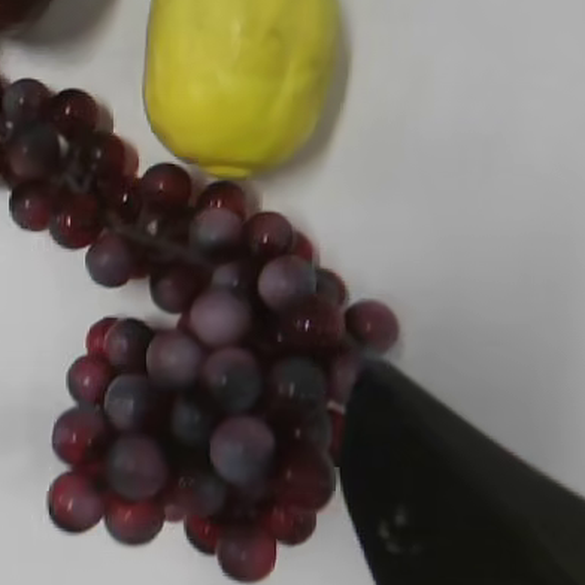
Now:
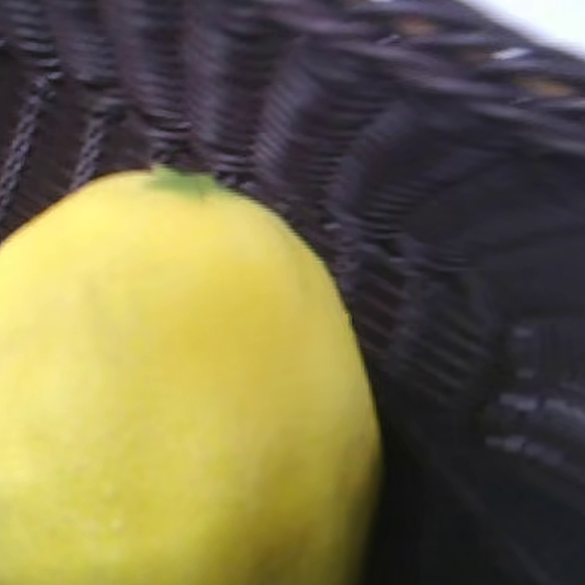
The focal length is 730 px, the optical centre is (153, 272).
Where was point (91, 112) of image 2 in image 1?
out of view
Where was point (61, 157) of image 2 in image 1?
out of view
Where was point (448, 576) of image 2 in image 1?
on the gripper
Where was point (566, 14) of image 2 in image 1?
out of view
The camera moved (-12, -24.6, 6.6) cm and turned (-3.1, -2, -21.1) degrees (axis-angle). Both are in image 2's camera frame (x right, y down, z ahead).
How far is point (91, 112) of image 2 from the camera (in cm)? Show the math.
Match in image 1: out of view, so can't triangulate
Depth by eye ≈ 22.3 cm
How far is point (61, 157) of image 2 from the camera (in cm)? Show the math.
Match in image 1: out of view, so can't triangulate
Depth by eye ≈ 22.8 cm
